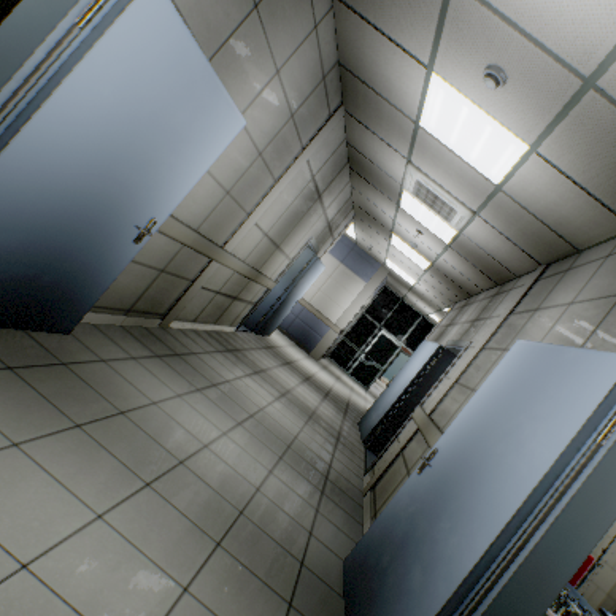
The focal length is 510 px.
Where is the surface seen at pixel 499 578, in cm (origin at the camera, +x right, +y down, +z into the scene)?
(81, 114, 206)

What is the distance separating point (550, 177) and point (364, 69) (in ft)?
6.54

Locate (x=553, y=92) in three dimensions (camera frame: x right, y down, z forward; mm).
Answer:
(1539, -1346, 3019)

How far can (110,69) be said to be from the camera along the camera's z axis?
2620mm

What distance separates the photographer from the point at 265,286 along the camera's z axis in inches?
342

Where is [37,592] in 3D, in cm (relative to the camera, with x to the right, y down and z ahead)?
(-90, 96, 183)

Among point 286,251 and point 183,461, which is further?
point 286,251

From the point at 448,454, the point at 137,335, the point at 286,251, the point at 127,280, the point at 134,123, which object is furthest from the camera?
the point at 286,251

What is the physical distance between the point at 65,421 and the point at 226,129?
2.17 metres

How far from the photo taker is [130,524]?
8.12 ft

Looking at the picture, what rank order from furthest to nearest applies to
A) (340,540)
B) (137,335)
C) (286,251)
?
1. (286,251)
2. (137,335)
3. (340,540)

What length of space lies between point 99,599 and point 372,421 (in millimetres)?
6846

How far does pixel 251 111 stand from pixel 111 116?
168 cm

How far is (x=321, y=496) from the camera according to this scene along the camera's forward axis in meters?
4.62

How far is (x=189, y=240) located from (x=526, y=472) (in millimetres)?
3685

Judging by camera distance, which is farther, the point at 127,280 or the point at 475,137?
the point at 127,280

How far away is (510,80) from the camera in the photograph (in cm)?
323

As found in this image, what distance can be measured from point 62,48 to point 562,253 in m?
4.46

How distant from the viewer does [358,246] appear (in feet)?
47.5

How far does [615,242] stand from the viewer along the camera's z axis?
12.7ft

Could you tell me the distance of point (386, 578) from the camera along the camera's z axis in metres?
2.79

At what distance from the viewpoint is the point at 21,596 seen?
1.78 m

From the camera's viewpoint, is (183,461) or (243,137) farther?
(243,137)
